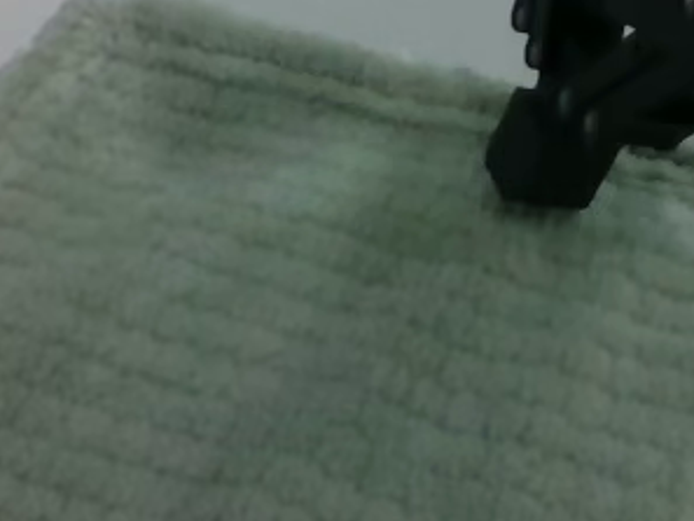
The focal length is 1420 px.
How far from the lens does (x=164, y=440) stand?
24.7cm

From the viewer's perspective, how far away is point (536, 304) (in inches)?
10.39

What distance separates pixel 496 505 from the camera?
0.771 ft

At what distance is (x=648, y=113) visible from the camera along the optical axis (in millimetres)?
237

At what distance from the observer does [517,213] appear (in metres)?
0.28

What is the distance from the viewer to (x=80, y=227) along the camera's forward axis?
11.15 inches

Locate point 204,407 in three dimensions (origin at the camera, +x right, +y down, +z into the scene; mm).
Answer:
(-25, 26, 251)

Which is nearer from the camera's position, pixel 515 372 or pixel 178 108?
pixel 515 372

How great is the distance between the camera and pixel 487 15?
33.5 cm

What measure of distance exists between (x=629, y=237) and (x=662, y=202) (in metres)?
0.01

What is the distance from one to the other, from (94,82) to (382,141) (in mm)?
67

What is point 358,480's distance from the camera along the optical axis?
239 millimetres

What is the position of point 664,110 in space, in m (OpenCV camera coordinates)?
(0.053, -0.025, 0.238)

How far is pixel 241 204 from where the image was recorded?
0.29 meters

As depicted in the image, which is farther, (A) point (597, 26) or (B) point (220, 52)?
(B) point (220, 52)

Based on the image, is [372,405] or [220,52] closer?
[372,405]

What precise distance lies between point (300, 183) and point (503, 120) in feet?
0.14

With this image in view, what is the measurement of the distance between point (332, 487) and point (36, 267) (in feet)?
0.26

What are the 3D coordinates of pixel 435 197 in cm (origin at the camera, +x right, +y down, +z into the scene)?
(1.8, -1.3, 28.4)

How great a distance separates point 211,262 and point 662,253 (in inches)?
3.39

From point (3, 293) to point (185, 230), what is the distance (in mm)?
37
